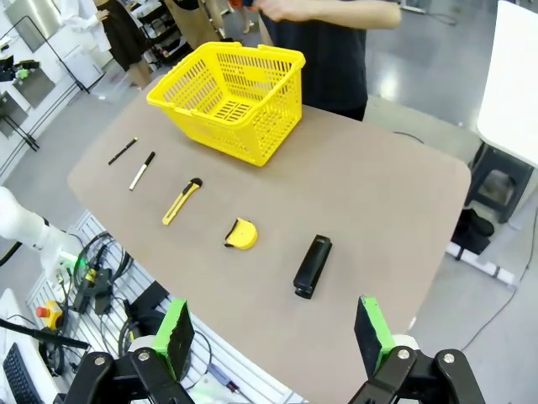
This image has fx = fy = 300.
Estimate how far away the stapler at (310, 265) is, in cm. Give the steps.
Real span ≈ 3.8 cm
Edges: (301, 262), (321, 270)
Span in the image = √((321 - 301)² + (270 - 262)²) = 22 px
Depth = focal length × real span / span in the image = 300 × 3.8 / 22 = 51.8 cm
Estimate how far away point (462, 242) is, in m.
1.33
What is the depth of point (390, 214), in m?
0.59
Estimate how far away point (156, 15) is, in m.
2.41
